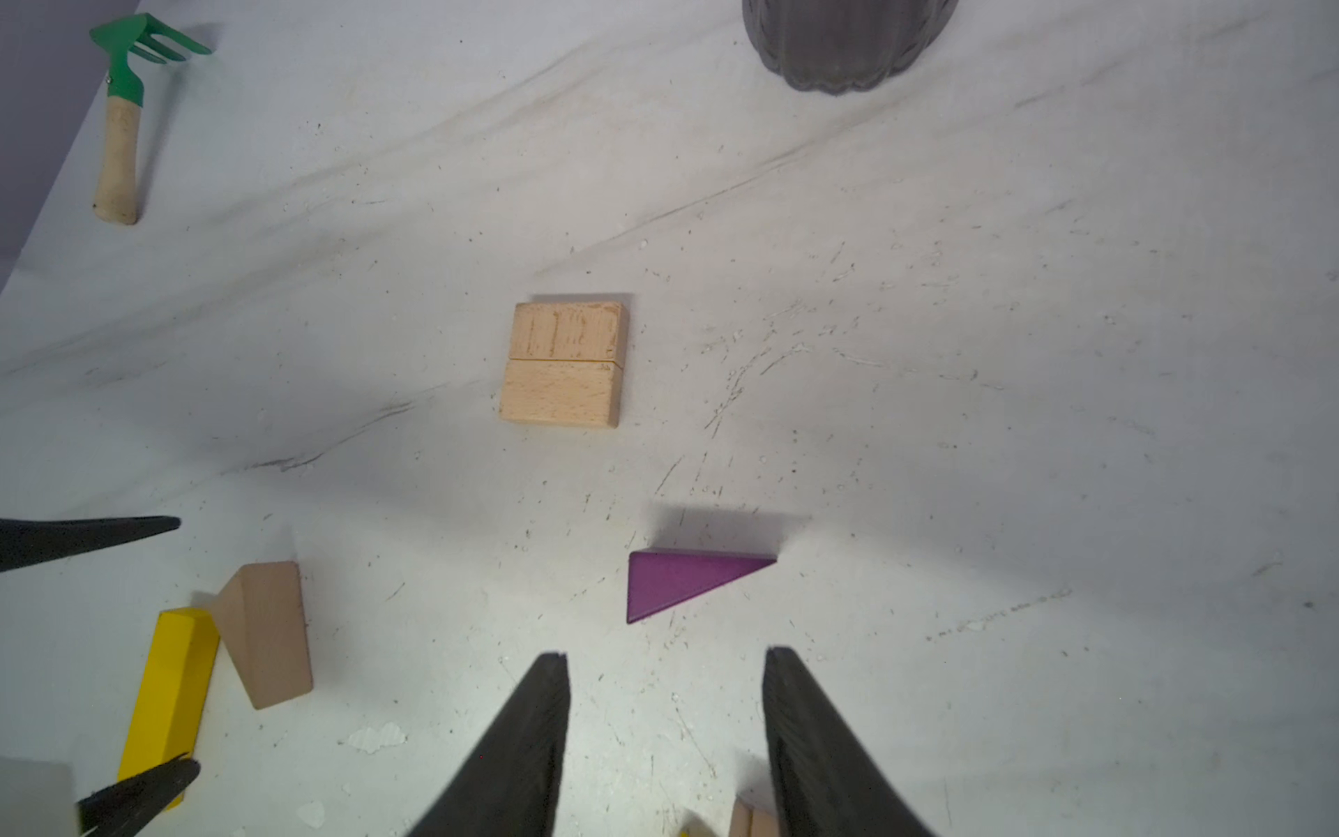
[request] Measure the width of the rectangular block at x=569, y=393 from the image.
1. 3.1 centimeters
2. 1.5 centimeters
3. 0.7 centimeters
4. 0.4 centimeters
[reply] 1. 3.1 centimeters
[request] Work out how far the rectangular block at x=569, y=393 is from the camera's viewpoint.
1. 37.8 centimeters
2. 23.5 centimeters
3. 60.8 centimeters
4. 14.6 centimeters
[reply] 2. 23.5 centimeters
